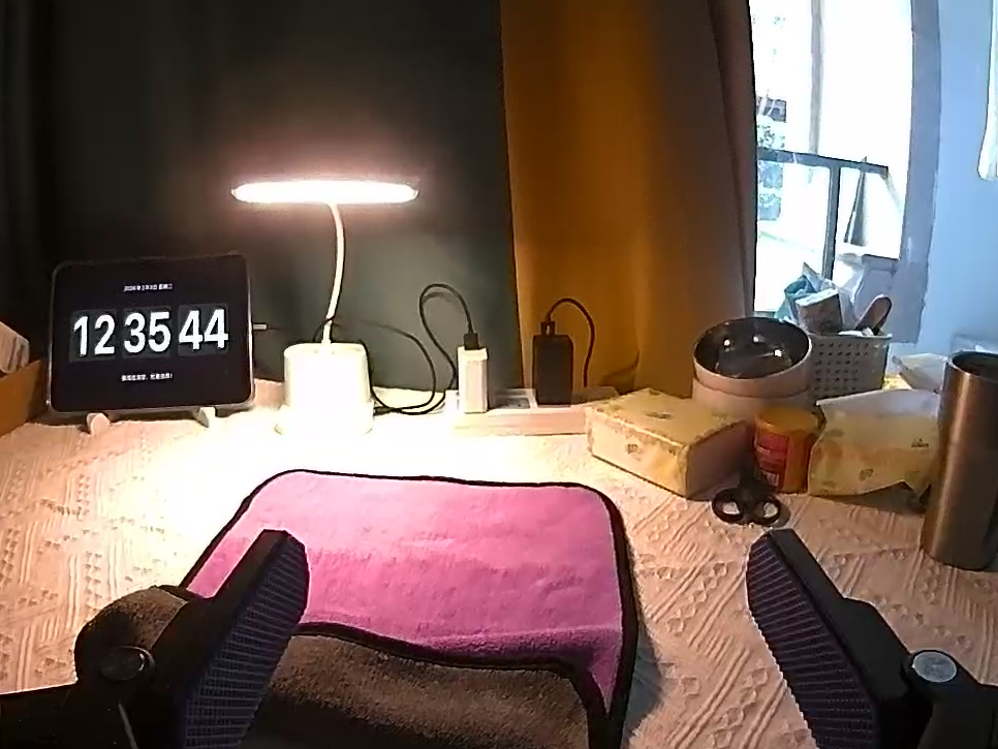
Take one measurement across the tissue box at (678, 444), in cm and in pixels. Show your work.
True size ≈ 14.7 cm
Edge pixels: (588, 411), (739, 467)
Apparent size = sqrt((739 - 588)^2 + (467 - 411)^2) = 161 px
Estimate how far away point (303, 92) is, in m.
0.611
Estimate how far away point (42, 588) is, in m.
0.324
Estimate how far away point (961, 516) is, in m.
0.373
